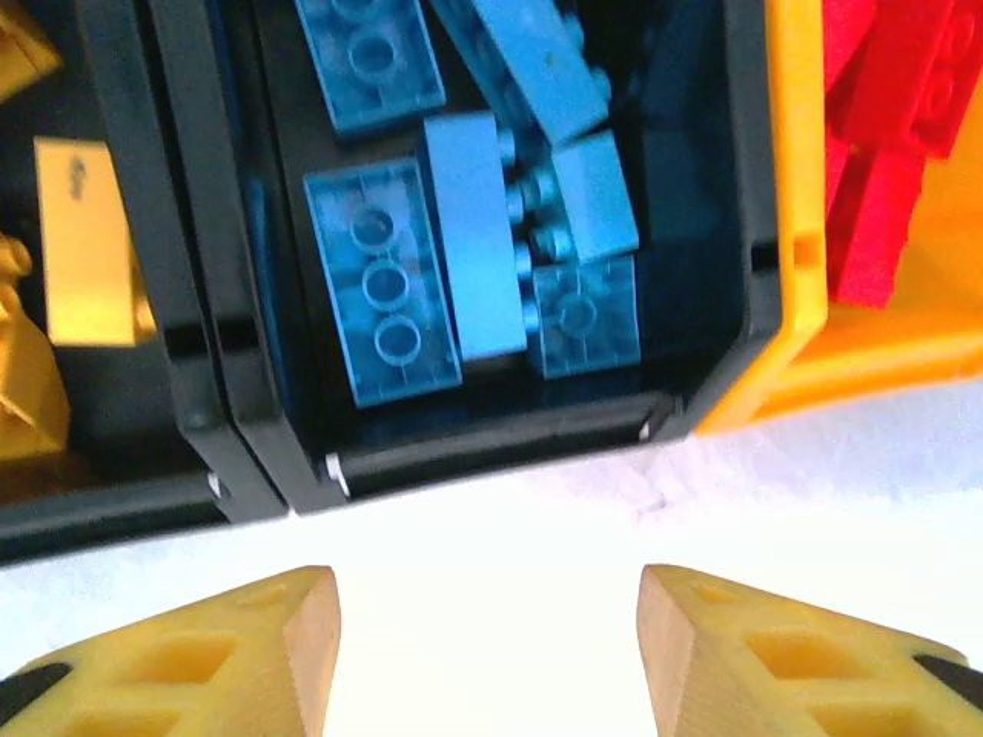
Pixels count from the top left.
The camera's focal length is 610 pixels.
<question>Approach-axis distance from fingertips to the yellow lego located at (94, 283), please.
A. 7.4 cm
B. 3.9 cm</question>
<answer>A.</answer>
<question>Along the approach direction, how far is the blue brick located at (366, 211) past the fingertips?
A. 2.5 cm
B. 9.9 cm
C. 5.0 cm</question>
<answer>B.</answer>
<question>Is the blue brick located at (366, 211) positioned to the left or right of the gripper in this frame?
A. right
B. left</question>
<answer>B.</answer>
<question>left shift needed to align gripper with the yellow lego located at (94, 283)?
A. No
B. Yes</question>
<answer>B.</answer>
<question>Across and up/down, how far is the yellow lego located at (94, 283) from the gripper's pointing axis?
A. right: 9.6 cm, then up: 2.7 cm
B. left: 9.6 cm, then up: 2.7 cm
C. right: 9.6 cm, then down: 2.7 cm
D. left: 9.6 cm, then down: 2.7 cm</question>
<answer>B.</answer>
